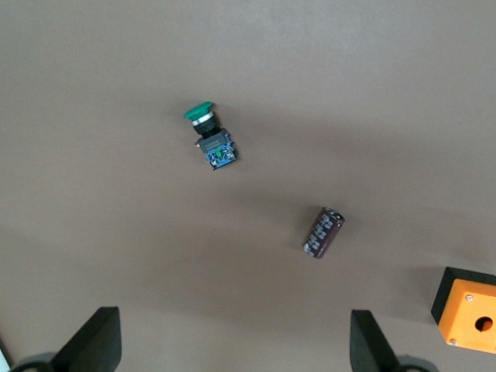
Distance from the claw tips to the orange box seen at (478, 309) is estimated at 17 inches.
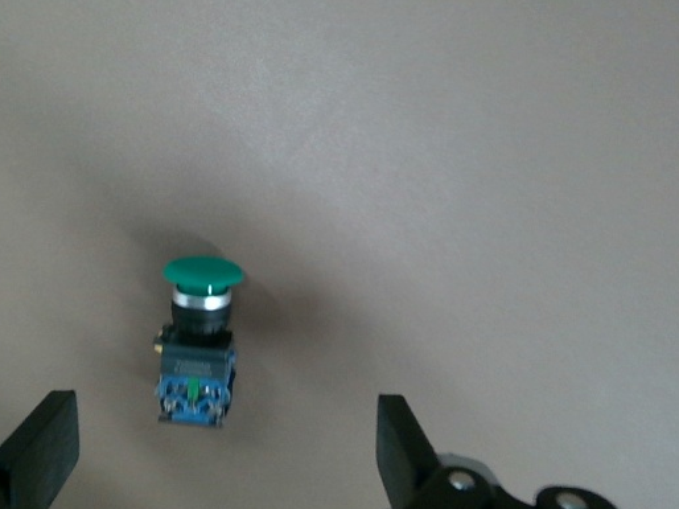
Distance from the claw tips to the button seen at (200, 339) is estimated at 3 inches.
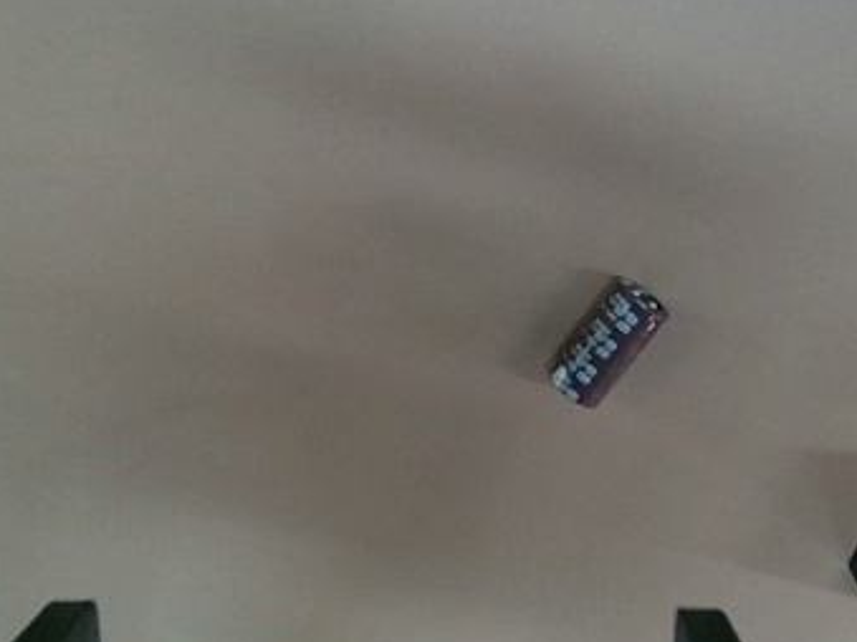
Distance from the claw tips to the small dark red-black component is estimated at 13 inches.
